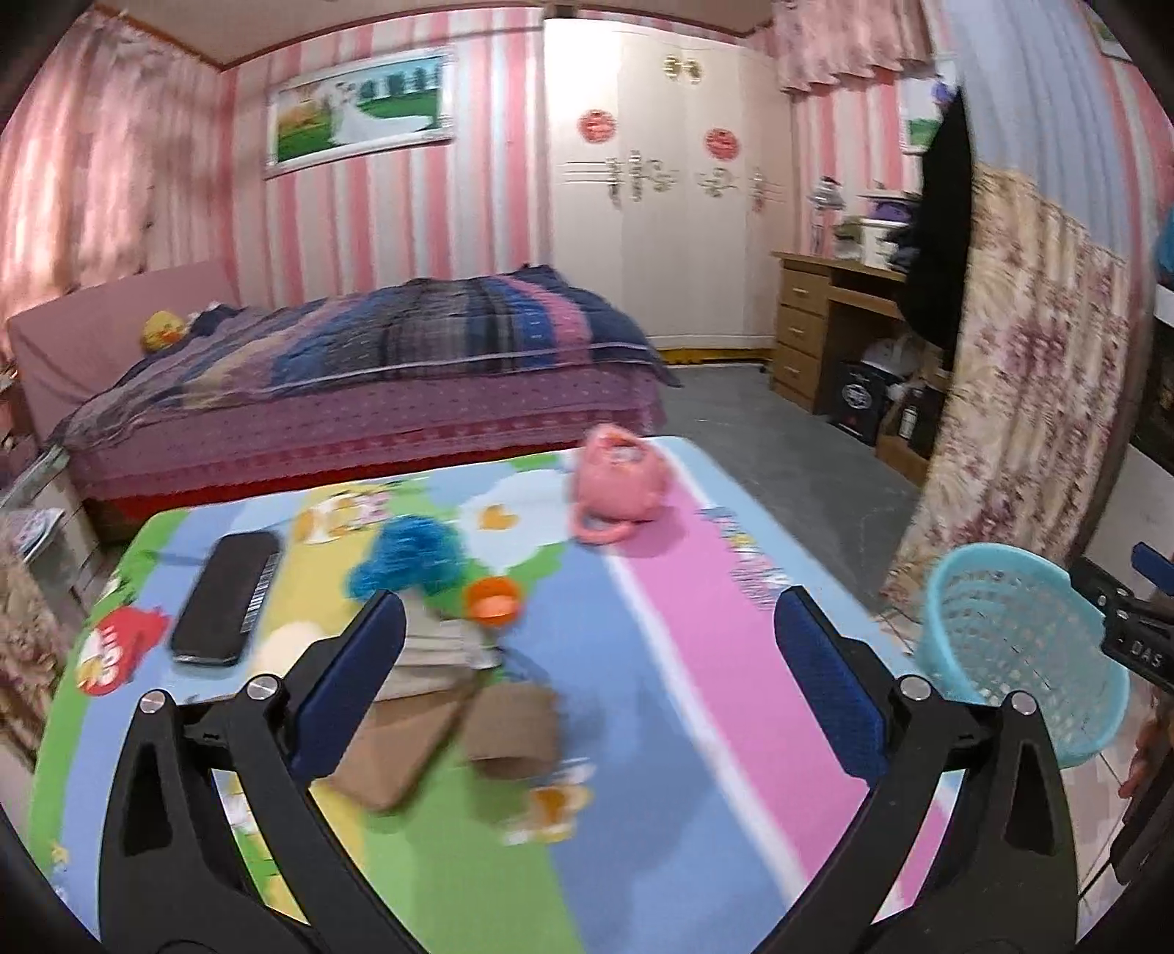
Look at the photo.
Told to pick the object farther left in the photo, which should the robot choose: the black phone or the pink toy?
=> The black phone
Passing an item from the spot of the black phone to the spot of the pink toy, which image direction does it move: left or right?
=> Right
